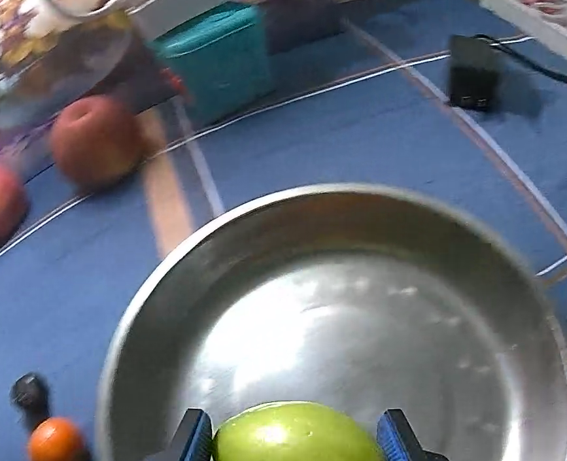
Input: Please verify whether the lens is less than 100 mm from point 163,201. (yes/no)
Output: no
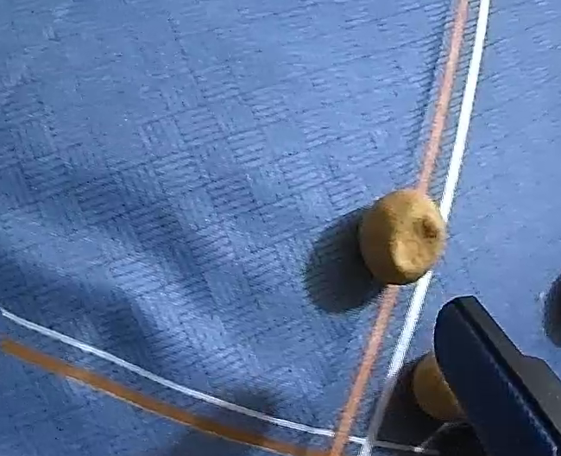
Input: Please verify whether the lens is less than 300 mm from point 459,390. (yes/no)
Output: yes
